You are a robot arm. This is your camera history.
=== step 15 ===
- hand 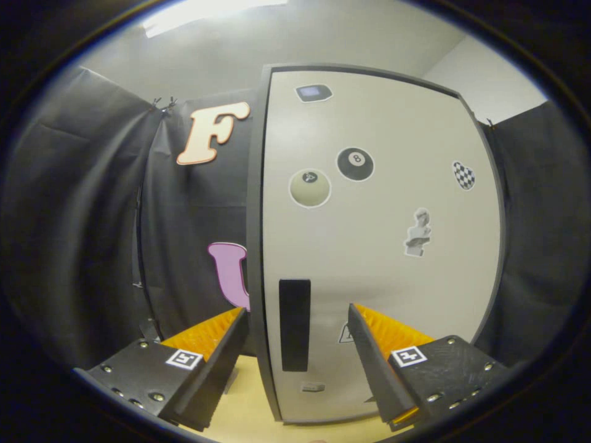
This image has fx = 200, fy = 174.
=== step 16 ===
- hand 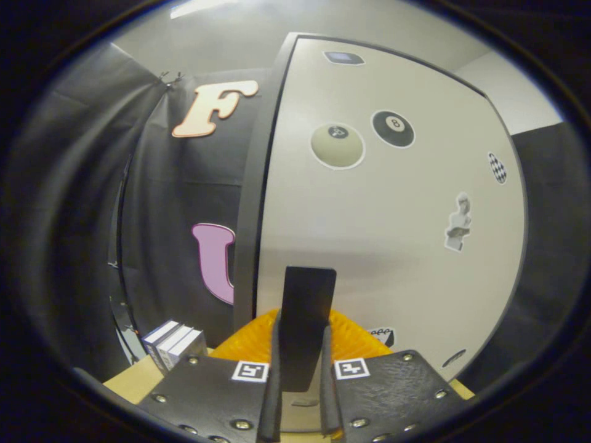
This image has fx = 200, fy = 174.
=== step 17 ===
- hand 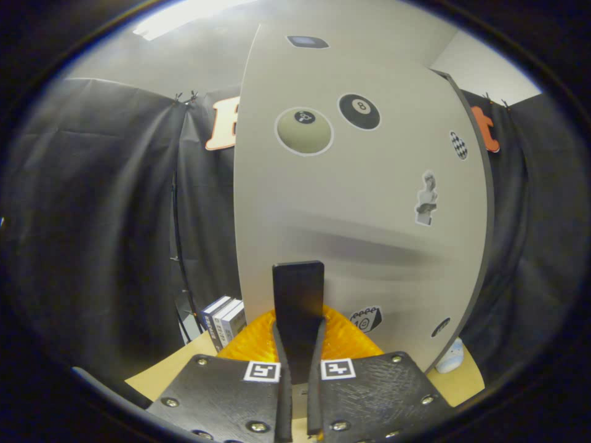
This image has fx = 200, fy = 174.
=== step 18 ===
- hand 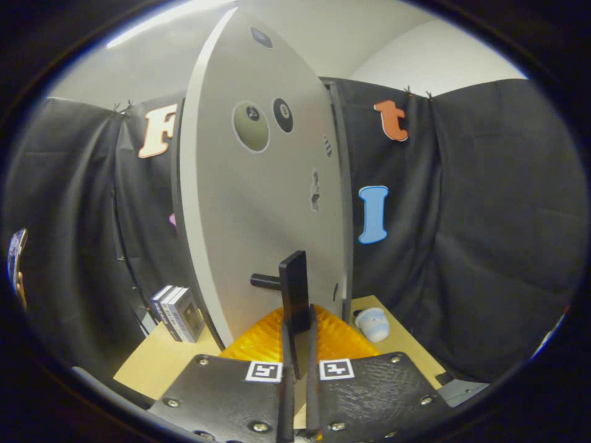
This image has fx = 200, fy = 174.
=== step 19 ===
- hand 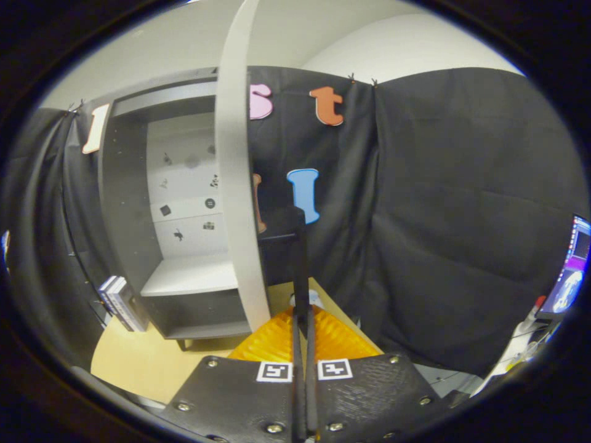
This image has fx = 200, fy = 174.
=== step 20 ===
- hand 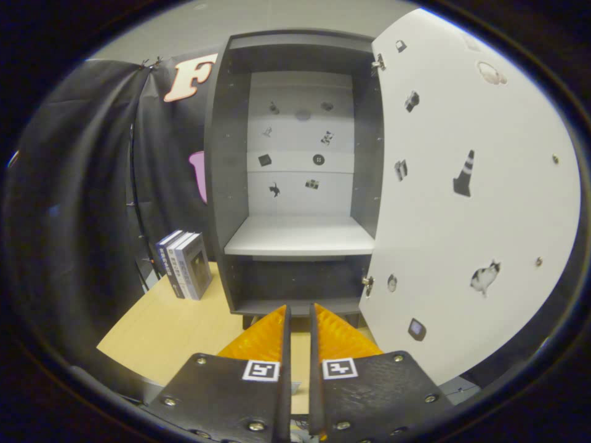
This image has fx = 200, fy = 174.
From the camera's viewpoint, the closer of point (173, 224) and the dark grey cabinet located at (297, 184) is the dark grey cabinet located at (297, 184).
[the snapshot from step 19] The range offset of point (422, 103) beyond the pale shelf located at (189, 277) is 5 inches.
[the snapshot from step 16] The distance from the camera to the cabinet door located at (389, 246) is 6 inches.
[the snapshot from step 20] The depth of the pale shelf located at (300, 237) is 20 inches.
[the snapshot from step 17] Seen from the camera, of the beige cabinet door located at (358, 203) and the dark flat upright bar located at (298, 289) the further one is the beige cabinet door.
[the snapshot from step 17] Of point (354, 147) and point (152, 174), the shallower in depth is point (354, 147).
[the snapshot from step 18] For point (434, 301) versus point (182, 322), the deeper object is point (434, 301).
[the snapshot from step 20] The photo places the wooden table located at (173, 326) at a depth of 18 inches.
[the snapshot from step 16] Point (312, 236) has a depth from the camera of 6 inches.
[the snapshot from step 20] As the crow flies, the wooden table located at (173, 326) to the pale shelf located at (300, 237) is 20 inches.
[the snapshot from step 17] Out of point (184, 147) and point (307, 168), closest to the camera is point (307, 168).
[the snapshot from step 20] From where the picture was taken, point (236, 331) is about 19 inches away.
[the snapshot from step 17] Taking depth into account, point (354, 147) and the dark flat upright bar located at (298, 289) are 5 inches apart.
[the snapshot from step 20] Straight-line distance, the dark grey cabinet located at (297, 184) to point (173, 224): 23 inches.
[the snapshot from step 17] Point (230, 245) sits 30 inches from the camera.
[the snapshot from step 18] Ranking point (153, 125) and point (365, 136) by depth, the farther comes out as point (365, 136).
